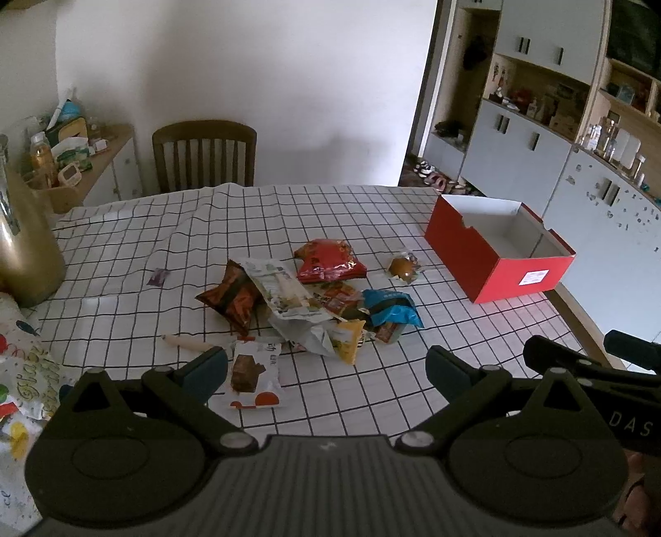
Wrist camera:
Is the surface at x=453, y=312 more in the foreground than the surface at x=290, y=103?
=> yes
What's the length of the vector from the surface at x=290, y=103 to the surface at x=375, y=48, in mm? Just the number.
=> 453
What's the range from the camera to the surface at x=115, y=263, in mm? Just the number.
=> 471
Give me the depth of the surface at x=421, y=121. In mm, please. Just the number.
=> 2902
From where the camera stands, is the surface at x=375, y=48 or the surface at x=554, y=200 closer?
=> surface at x=375, y=48
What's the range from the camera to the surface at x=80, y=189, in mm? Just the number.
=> 611
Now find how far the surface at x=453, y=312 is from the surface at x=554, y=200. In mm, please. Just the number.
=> 1928
